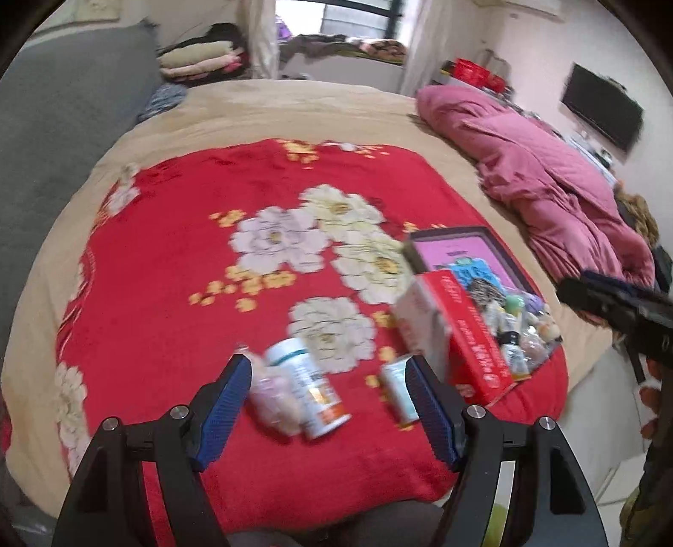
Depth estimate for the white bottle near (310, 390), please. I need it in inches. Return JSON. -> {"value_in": 9.7}
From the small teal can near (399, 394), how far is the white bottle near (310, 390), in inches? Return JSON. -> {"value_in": 4.1}
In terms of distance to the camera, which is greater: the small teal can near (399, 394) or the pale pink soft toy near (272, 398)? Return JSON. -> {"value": "small teal can"}
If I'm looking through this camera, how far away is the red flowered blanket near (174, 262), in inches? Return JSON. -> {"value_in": 14.2}
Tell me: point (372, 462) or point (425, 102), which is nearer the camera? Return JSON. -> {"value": "point (372, 462)"}
